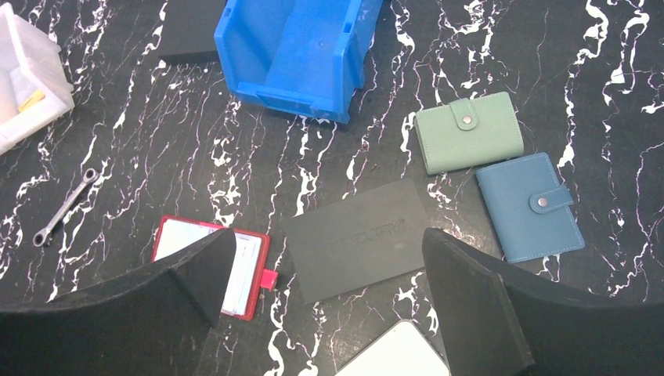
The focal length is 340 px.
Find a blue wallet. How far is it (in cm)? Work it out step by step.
Location: (528, 201)
Edge pixels: (516, 158), (545, 255)
Size in pixels = √((545 − 516)² + (255 − 158)²) = 101 px
Real size ≈ 10.5 cm
Distance = focal length × real size ÷ size in pixels = 340 × 10.5 ÷ 101 = 35.3 cm
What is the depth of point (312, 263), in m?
0.382
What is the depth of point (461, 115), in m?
0.384
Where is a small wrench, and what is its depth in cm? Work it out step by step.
Location: (42, 236)
Edge pixels: (36, 246), (96, 171)
Size in pixels = √((96 − 36)² + (246 − 171)²) = 96 px
Real size ≈ 13.9 cm
Distance = focal length × real size ÷ size in pixels = 340 × 13.9 ÷ 96 = 49.2 cm
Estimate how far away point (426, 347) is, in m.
0.343
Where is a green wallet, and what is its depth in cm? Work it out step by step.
Location: (469, 132)
Edge pixels: (419, 142), (516, 121)
Size in pixels = √((516 − 419)² + (142 − 121)²) = 99 px
Real size ≈ 10.7 cm
Distance = focal length × real size ÷ size in pixels = 340 × 10.7 ÷ 99 = 36.7 cm
